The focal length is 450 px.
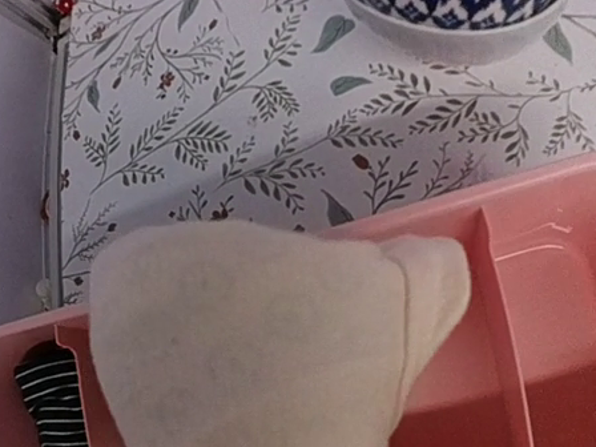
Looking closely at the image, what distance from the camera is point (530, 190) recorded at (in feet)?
0.423

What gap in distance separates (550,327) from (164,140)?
24.6cm

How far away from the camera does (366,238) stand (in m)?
0.138

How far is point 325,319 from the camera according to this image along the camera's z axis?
0.214ft

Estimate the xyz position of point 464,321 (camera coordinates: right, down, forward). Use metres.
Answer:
(0.077, 0.043, 0.195)

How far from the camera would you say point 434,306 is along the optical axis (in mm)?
85

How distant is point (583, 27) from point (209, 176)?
239mm

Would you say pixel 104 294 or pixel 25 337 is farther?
pixel 25 337

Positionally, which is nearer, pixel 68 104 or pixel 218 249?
pixel 218 249

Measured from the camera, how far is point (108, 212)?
0.931 feet

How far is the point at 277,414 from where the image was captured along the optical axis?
2.40 inches

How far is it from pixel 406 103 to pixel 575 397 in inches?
6.65

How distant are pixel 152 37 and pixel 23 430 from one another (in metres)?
0.279

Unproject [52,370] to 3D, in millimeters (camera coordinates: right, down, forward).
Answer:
(-118, 70, 188)

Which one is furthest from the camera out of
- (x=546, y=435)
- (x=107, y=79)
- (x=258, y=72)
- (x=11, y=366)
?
(x=107, y=79)

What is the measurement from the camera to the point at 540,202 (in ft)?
0.461

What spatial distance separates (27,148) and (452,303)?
0.406 meters

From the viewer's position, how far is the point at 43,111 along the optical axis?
0.392 metres

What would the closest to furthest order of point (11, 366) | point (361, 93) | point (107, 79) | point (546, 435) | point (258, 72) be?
point (546, 435)
point (11, 366)
point (361, 93)
point (258, 72)
point (107, 79)

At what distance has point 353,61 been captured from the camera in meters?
0.250

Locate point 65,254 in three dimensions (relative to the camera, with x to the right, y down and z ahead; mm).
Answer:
(-162, 20, 289)

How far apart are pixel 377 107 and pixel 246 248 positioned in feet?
0.629

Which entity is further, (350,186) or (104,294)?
(350,186)
